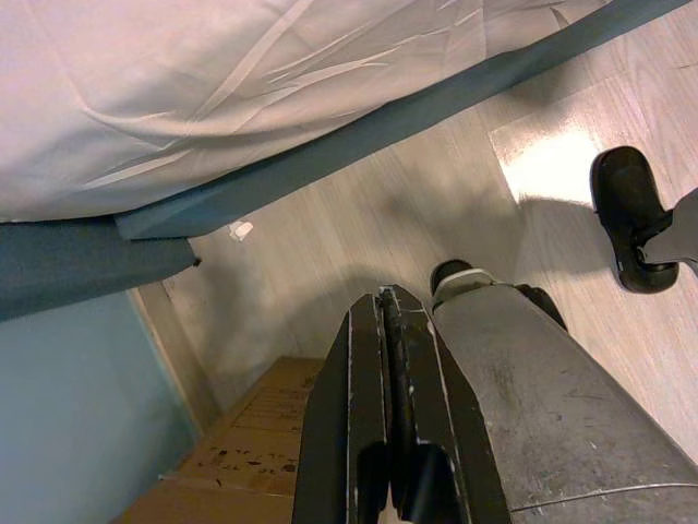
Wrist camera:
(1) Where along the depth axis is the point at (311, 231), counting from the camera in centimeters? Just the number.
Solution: 68.5
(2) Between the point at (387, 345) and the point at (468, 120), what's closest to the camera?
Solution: point at (387, 345)
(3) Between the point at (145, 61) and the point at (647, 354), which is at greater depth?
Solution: point at (647, 354)
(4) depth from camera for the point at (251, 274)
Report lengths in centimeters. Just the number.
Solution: 71.1
